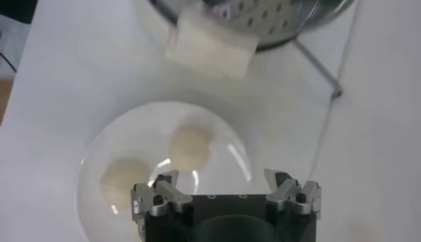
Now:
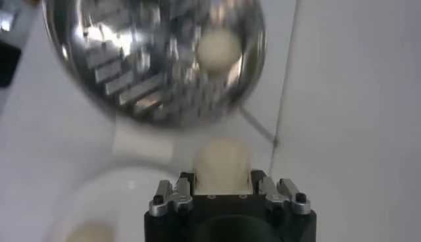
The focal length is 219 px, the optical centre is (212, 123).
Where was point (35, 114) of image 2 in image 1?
[69, 25]
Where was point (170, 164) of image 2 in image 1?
[219, 101]
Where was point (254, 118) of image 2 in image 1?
[317, 57]
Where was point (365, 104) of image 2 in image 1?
out of view
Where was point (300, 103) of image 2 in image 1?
[372, 46]
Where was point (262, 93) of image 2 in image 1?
[329, 28]
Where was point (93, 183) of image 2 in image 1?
[134, 113]
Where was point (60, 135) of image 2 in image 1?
[97, 53]
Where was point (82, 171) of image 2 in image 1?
[121, 99]
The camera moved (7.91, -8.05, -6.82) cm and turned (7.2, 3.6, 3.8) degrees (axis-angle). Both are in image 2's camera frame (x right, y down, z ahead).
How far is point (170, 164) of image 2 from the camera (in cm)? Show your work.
Same point in image 1: (219, 101)
Lens distortion: small
With the camera's turn undone = (219, 101) rotated by (-7.2, -3.6, -3.8) degrees = (205, 129)
Parallax in x = 205 - 170 = 35 px
Pixels from centre = 205 - 212 = -7 px
Depth = (focal length * move right - pixels from centre * move ahead) / parallax = (219 * 7.91 - (-7) * (-6.82)) / 35 = (1732.29 - 47.74) / 35 = 1684.55 / 35 = 48.1 cm
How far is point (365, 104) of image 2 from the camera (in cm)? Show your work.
Same point in image 1: out of view, so can't triangulate
Depth ~ 68.6 cm
